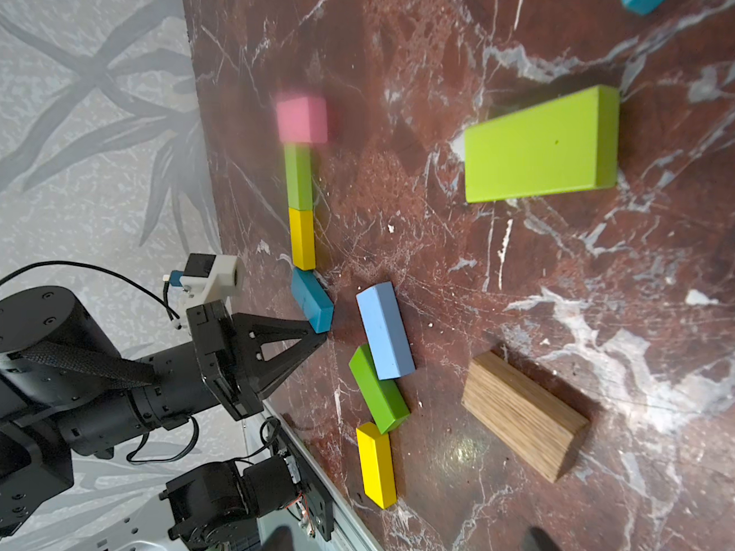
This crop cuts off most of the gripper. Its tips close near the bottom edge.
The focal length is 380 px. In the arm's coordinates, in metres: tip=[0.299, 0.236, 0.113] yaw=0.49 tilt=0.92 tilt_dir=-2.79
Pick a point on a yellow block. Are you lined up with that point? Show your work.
Yellow block: at (302, 238)
Going straight down, the gripper lands at: (614, 400)
Error right in the picture ≈ -0.273 m
Error up in the picture ≈ 0.031 m
Picture right, in the arm's axes = (cos(yaw), sin(yaw)) = (cos(0.49), sin(0.49)) = (0.882, 0.471)
Picture up, in the arm's axes = (-sin(yaw), cos(yaw)) = (-0.471, 0.882)
Move = error right × picture right + error up × picture up = -0.273 × (0.882, 0.471) + 0.031 × (-0.471, 0.882) = (-0.255, -0.101) m
Goal = tip + move = (0.299, 0.236) + (-0.255, -0.101) = (0.044, 0.135) m
Length of the move = √((-0.255)² + (-0.101)²) = 0.274 m
Lined up (within 0.02 m)? 0.274 ≥ 0.02, so no
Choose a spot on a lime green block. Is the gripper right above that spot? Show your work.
Lime green block: at (298, 176)
Going straight down, the gripper lands at: (614, 400)
Error right in the picture ≈ -0.269 m
Error up in the picture ≈ 0.079 m
Picture right, in the arm's axes = (cos(yaw), sin(yaw)) = (cos(0.49), sin(0.49)) = (0.882, 0.471)
Picture up, in the arm's axes = (-sin(yaw), cos(yaw)) = (-0.471, 0.882)
Move = error right × picture right + error up × picture up = -0.269 × (0.882, 0.471) + 0.079 × (-0.471, 0.882) = (-0.274, -0.057) m
Goal = tip + move = (0.299, 0.236) + (-0.274, -0.057) = (0.025, 0.179) m
Length of the move = √((-0.274)² + (-0.057)²) = 0.280 m
Lined up (within 0.02 m)? 0.280 ≥ 0.02, so no
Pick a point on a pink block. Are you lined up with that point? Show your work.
Pink block: at (302, 120)
Going straight down, the gripper lands at: (614, 400)
Error right in the picture ≈ -0.244 m
Error up in the picture ≈ 0.116 m
Picture right, in the arm's axes = (cos(yaw), sin(yaw)) = (cos(0.49), sin(0.49)) = (0.882, 0.471)
Picture up, in the arm's axes = (-sin(yaw), cos(yaw)) = (-0.471, 0.882)
Move = error right × picture right + error up × picture up = -0.244 × (0.882, 0.471) + 0.116 × (-0.471, 0.882) = (-0.270, -0.013) m
Goal = tip + move = (0.299, 0.236) + (-0.270, -0.013) = (0.029, 0.223) m
Length of the move = √((-0.270)² + (-0.013)²) = 0.270 m
Lined up (within 0.02 m)? 0.270 ≥ 0.02, so no
